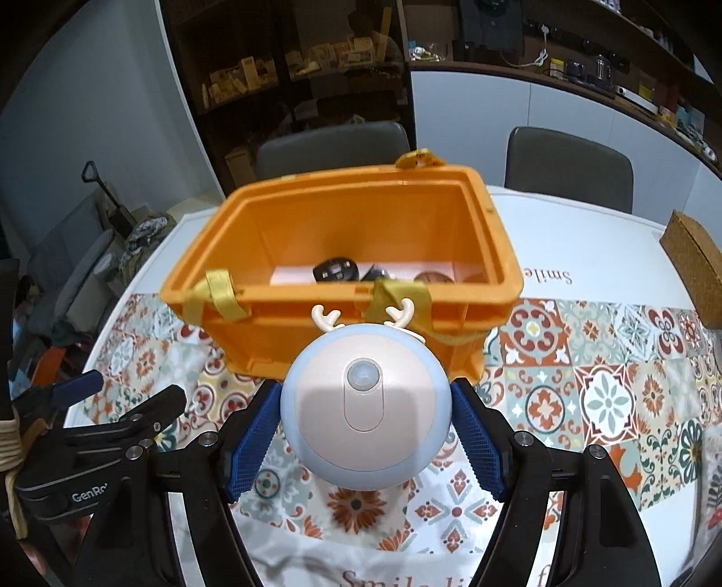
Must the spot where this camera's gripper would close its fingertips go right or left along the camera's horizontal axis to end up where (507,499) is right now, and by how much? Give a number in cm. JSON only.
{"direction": "right", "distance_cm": 3.8}

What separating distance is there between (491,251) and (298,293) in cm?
14.1

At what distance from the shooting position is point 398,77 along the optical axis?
1.012 m

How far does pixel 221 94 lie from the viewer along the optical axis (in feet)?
2.467

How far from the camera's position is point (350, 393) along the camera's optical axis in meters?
0.100

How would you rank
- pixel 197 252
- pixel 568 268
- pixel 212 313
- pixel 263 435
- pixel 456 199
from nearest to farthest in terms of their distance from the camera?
pixel 263 435
pixel 212 313
pixel 197 252
pixel 456 199
pixel 568 268

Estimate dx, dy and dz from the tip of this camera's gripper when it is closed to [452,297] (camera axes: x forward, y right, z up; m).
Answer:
(0.027, 0.049, 0.045)

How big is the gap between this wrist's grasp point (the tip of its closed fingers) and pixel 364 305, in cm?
5.6

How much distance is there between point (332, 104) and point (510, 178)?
98.7 cm

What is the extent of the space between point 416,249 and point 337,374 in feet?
0.905

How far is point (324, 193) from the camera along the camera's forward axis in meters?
0.297

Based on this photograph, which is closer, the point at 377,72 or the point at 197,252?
the point at 197,252

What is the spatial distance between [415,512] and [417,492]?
20 millimetres

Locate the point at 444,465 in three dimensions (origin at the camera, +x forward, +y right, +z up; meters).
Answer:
(0.222, 0.073, -0.142)

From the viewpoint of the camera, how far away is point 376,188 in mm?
285

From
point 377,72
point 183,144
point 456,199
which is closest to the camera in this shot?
point 456,199

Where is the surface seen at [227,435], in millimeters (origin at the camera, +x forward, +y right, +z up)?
(76, -45, -40)

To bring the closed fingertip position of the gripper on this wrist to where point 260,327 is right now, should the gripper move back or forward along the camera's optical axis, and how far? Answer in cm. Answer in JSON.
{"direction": "forward", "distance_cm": 8.2}

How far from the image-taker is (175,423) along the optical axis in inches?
10.82

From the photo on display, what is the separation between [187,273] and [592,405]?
44.8 cm

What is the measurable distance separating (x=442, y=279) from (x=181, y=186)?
179.8cm

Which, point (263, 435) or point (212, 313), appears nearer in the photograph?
point (263, 435)

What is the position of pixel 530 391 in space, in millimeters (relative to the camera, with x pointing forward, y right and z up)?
(247, 174, -85)

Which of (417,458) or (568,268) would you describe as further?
(568,268)

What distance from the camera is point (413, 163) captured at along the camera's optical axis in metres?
0.264

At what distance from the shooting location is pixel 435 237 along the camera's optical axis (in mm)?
327

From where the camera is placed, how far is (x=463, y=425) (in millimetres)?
95
